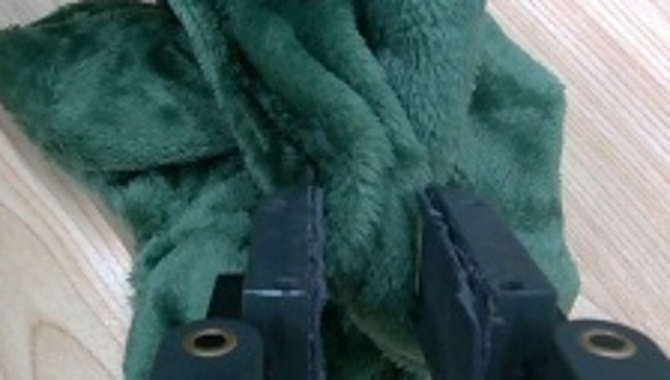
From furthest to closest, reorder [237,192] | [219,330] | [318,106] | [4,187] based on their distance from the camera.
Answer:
[4,187]
[237,192]
[318,106]
[219,330]

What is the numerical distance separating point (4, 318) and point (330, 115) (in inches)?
4.71

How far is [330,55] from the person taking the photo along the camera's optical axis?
110mm

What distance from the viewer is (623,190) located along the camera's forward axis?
201mm

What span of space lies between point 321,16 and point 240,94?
0.022 m

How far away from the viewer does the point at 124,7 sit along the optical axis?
7.38 inches

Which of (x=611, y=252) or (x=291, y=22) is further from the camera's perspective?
(x=611, y=252)

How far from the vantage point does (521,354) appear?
7.5 cm

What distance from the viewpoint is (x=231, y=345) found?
0.223 feet

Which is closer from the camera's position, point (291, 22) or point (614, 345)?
point (614, 345)

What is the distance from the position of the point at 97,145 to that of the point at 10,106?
0.108 ft

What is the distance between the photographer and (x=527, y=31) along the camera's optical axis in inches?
9.03

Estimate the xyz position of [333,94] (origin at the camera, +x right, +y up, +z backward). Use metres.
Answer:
(0.000, 0.015, -0.104)

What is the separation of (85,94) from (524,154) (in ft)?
0.374

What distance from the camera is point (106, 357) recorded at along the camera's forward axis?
0.549ft

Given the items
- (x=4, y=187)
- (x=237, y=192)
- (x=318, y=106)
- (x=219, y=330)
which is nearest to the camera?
(x=219, y=330)

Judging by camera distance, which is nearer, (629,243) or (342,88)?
(342,88)

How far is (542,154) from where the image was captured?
16.4 centimetres

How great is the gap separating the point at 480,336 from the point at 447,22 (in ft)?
0.192

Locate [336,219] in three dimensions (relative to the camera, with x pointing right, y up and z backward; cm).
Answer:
(0.0, -0.5, -10.3)

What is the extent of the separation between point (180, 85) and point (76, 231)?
5.3 centimetres

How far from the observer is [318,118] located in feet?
0.348

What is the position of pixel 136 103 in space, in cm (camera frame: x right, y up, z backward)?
(-5.2, 2.3, -16.8)
